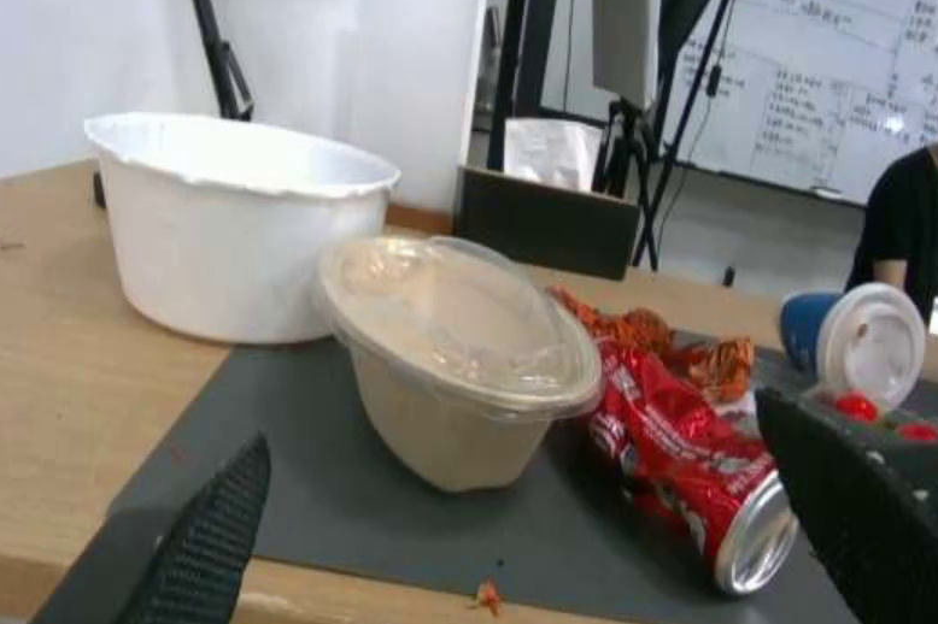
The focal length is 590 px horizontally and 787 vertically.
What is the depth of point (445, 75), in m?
0.746
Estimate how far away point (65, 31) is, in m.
0.771
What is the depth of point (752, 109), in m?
2.529
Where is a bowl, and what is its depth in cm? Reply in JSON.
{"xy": [461, 359], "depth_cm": 26.8}
